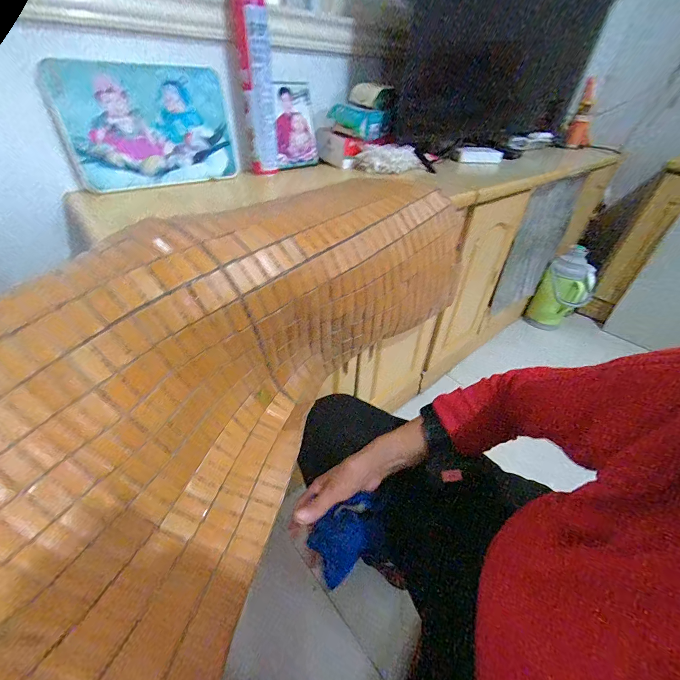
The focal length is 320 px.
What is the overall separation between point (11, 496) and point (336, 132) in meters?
0.92

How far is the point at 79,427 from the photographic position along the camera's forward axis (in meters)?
0.33

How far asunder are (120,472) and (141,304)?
0.18 m

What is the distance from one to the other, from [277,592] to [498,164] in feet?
4.67

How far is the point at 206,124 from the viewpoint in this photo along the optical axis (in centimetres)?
65.6

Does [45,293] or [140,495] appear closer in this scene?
[45,293]

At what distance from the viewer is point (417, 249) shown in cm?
59.8

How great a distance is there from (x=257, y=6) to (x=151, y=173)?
362mm

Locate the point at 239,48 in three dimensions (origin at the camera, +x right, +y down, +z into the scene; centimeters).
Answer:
(-19.4, -56.3, 61.5)

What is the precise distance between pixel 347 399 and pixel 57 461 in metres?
0.37

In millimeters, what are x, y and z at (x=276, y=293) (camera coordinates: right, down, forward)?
(-86, -62, 430)

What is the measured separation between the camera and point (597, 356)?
156.8 centimetres

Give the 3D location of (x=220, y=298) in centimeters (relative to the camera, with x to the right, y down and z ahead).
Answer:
(-14.5, -5.1, 38.5)

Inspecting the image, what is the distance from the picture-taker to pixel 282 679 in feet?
2.07

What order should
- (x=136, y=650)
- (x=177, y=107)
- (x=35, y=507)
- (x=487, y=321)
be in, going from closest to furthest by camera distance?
1. (x=136, y=650)
2. (x=35, y=507)
3. (x=177, y=107)
4. (x=487, y=321)

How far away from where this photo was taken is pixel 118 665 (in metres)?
0.24

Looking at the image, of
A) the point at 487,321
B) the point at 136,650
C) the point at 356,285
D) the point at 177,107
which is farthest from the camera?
the point at 487,321

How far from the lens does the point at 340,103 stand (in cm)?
80.4

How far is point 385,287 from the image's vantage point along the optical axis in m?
0.58

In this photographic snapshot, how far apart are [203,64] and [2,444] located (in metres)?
0.73

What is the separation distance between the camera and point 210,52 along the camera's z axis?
0.62 m

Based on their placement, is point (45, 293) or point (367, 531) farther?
point (367, 531)

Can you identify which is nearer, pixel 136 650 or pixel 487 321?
pixel 136 650
